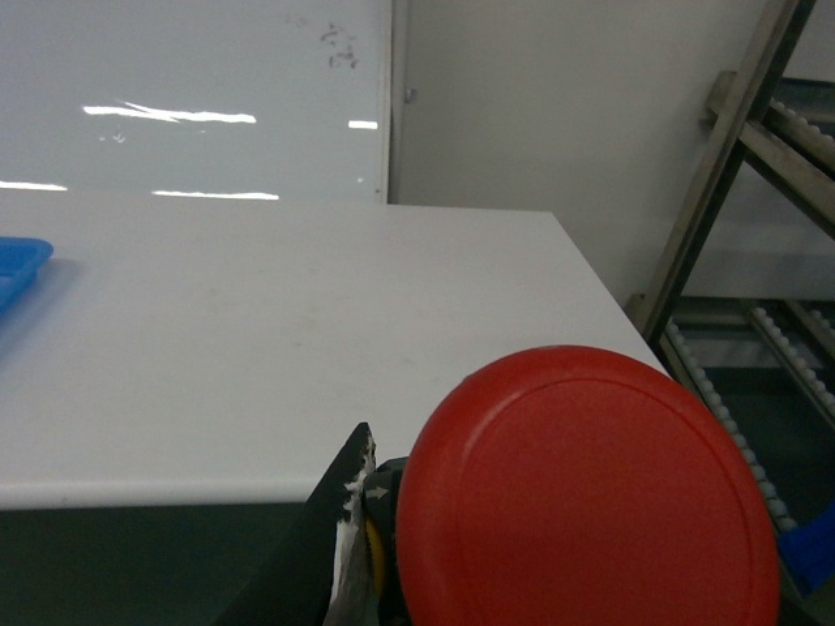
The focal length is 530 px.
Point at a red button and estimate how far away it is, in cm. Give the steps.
Pixel: (586, 488)
Edges: (401, 485), (756, 485)
Size in the image = 756 − 401 = 355 px
Actual size ≈ 4.3 cm
Depth = focal length × actual size ÷ size in the image = 530 × 4.3 ÷ 355 = 6.4 cm
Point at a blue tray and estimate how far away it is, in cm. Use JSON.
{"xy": [20, 266], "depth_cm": 52.5}
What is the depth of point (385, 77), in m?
0.743
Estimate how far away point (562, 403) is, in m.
0.065
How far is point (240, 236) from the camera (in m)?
0.651
